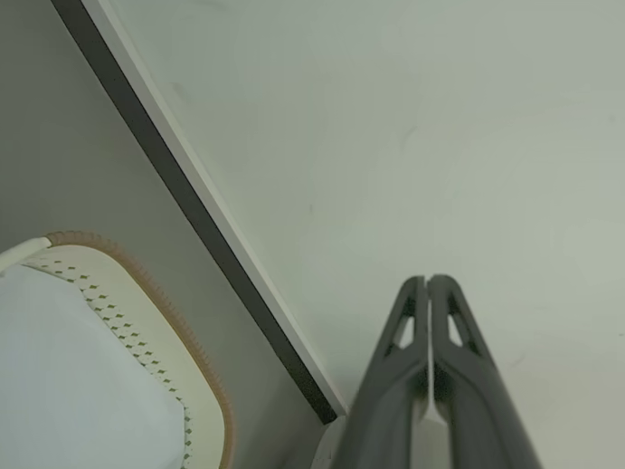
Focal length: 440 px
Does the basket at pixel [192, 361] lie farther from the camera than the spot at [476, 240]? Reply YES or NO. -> NO
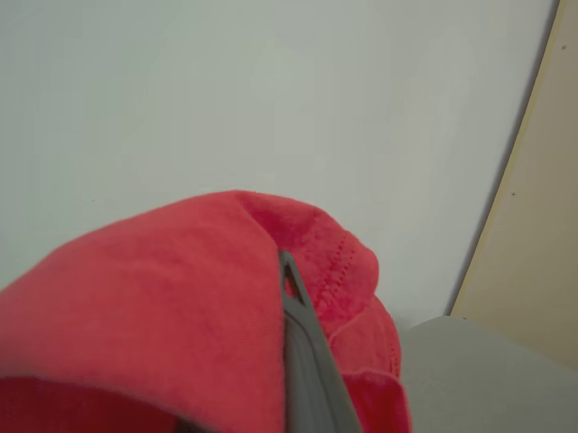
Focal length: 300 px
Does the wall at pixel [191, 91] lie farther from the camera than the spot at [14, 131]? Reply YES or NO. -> YES
